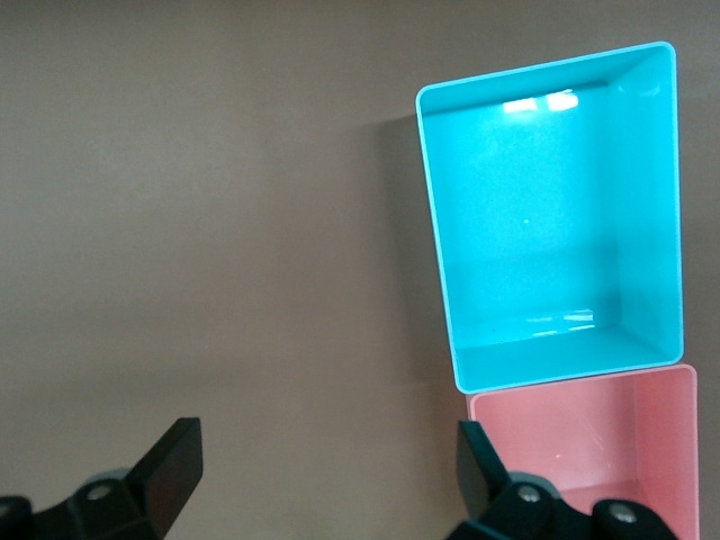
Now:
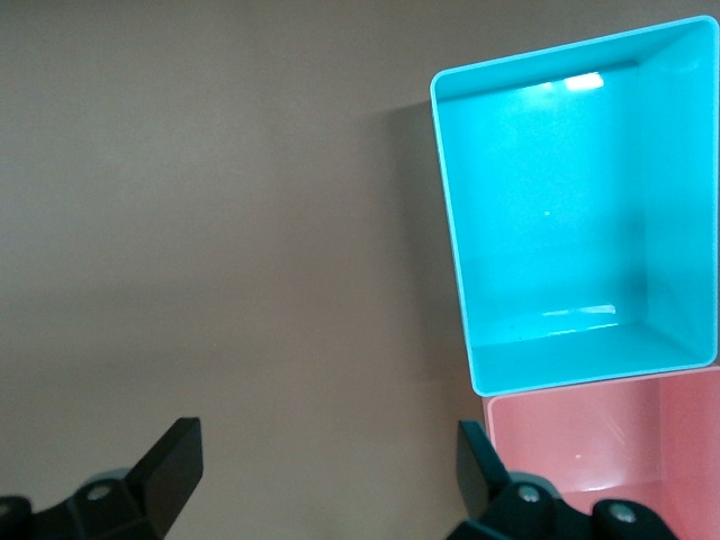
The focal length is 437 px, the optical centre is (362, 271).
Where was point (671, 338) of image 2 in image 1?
[642, 339]
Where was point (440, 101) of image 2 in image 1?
[425, 115]
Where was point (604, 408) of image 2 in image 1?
[583, 409]
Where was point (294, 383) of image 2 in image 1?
[284, 384]
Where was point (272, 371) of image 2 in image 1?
[263, 373]
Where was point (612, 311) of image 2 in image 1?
[589, 314]
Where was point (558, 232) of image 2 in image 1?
[537, 239]
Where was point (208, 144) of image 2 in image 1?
[205, 153]
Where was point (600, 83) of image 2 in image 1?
[575, 101]
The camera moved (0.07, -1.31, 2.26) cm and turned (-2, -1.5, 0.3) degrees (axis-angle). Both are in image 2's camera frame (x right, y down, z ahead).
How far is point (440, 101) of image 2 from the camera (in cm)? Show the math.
Match in image 1: (425, 115)
Lens distortion: small
With the camera's turn undone = (425, 115) rotated by (2, 1.5, -0.3) degrees = (437, 97)
Disparity in y = 97 - 101 = -4 px, too small to triangulate
Depth ≈ 47.8 cm
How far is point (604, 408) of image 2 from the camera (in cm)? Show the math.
Match in image 1: (583, 409)
Lens distortion: small
With the camera's turn undone = (583, 409) rotated by (2, 1.5, -0.3) degrees = (596, 393)
Disparity in y = 393 - 408 = -15 px
Pixels from centre = 393 - 271 = 122 px
Depth = (focal length × move down - pixels from centre × move ahead) / disparity = (437 × (-1.31) - 122 × 2.26) / (-15) = (-572.47 - 275.72) / (-15) = -848.19 / (-15) = 56.5 cm
